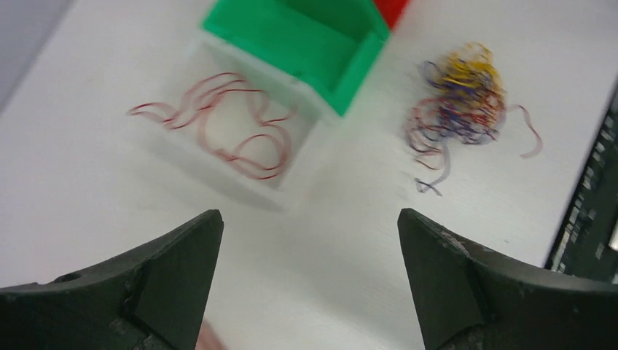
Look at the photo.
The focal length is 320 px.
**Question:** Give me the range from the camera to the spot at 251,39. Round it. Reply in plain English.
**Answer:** That's 42 centimetres.

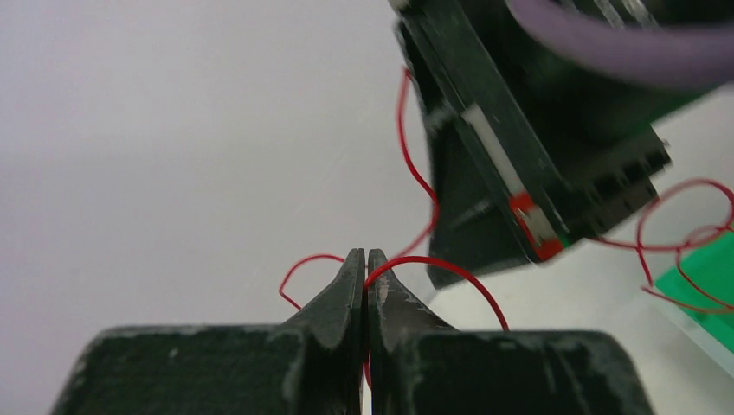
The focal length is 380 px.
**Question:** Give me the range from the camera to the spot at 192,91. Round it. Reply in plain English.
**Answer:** That's 36 centimetres.

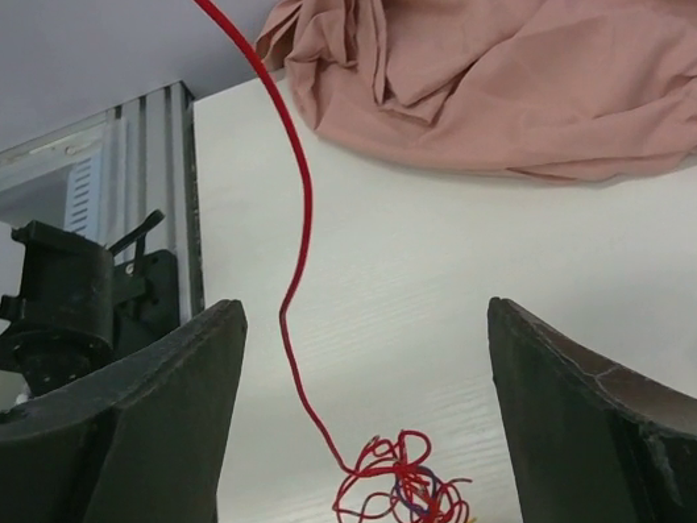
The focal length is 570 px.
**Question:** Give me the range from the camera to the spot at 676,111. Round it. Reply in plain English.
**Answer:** That's 38 centimetres.

